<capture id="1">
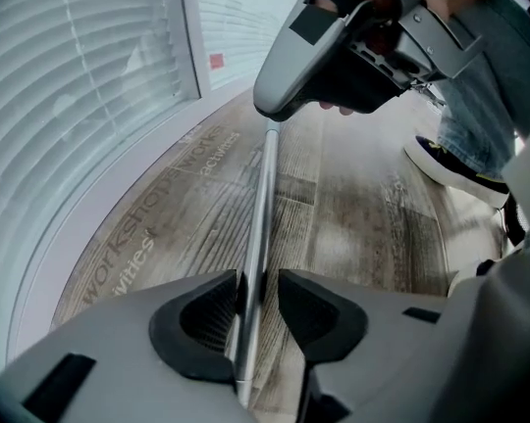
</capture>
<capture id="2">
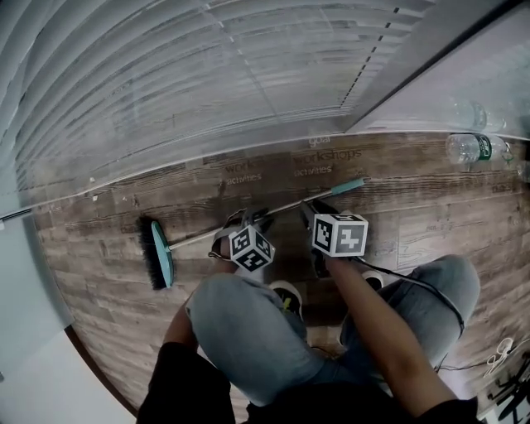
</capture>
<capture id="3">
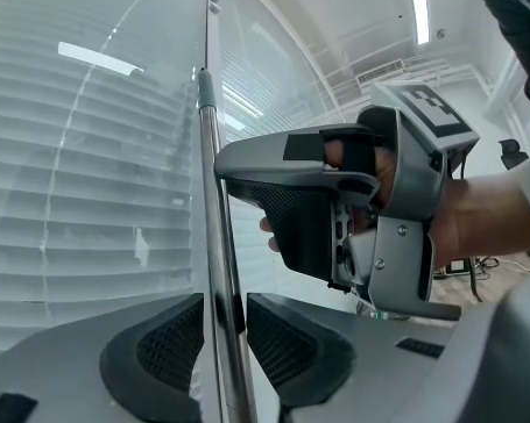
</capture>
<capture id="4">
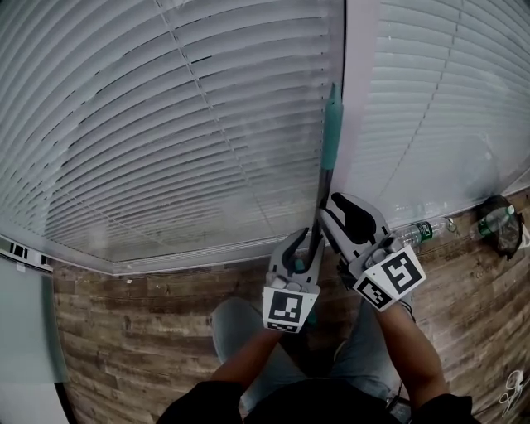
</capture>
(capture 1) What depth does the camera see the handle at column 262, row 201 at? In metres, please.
That's 0.141 m.

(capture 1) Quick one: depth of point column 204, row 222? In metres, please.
0.135 m.

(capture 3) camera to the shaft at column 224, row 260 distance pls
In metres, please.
The shaft at column 224, row 260 sits about 0.107 m away.

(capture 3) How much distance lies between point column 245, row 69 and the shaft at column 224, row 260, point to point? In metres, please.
0.493 m

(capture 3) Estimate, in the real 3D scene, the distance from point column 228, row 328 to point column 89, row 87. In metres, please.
Estimated: 0.266 m.

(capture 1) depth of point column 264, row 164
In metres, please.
It's about 0.160 m away.

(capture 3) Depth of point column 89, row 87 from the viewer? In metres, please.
0.105 m, roughly.

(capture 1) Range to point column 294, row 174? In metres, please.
I'd estimate 0.172 m.

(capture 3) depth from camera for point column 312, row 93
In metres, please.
That's 1.097 m.

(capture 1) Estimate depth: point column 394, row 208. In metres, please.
0.154 m, roughly.

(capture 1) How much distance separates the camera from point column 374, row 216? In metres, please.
Maybe 0.147 m.

